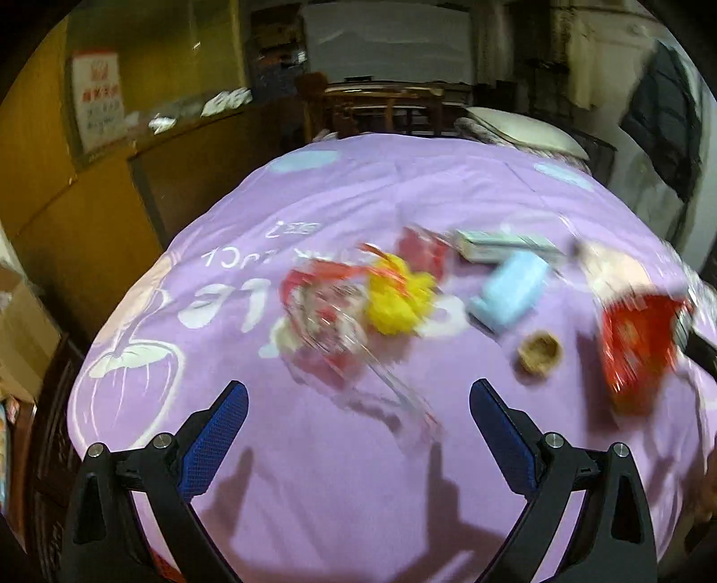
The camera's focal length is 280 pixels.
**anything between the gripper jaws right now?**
nothing, jaws are open and empty

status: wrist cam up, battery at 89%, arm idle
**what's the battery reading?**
The battery is at 89%.

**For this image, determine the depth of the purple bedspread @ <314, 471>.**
Maybe 0.128 meters.

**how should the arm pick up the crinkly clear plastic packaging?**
pinch gently, avoid tearing it

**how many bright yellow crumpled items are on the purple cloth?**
just one

